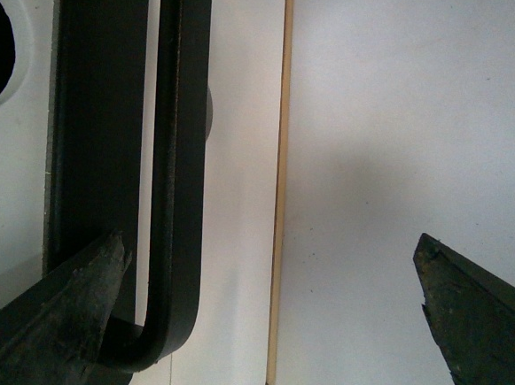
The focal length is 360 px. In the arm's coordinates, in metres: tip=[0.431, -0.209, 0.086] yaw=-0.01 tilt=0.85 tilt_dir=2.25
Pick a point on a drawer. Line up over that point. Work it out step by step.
Drawer: at (1, 182)
Where the gripper would land: (372, 232)
Offset right in the picture ≈ -0.039 m
Offset up in the picture ≈ 0.017 m
Picture right, in the arm's axes = (cos(yaw), sin(yaw)) = (cos(-0.01), sin(-0.01)) = (1.000, -0.010)
Picture up, in the arm's axes = (-sin(yaw), cos(yaw)) = (0.010, 1.000)
Move = offset right · picture right + offset up · picture up = -0.039 · (1.000, -0.010) + 0.017 · (0.010, 1.000) = (-0.039, 0.017) m
Target = tip + move = (0.431, -0.209) + (-0.039, 0.017) = (0.392, -0.192) m
Distance to move = √((-0.039)² + 0.017²) = 0.043 m
Lined up to begin with (within 0.02 m)? 0.043 ≥ 0.02, so no
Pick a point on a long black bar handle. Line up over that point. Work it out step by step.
Long black bar handle: at (183, 137)
Where the gripper would land: (372, 232)
Offset right in the picture ≈ -0.004 m
Offset up in the picture ≈ 0.028 m
Picture right, in the arm's axes = (cos(yaw), sin(yaw)) = (cos(-0.01), sin(-0.01)) = (1.000, -0.010)
Picture up, in the arm's axes = (-sin(yaw), cos(yaw)) = (0.010, 1.000)
Move = offset right · picture right + offset up · picture up = -0.004 · (1.000, -0.010) + 0.028 · (0.010, 1.000) = (-0.004, 0.028) m
Target = tip + move = (0.431, -0.209) + (-0.004, 0.028) = (0.427, -0.181) m
Distance to move = √((-0.004)² + 0.028²) = 0.028 m
Lined up to begin with (within 0.02 m)? 0.028 ≥ 0.02, so no
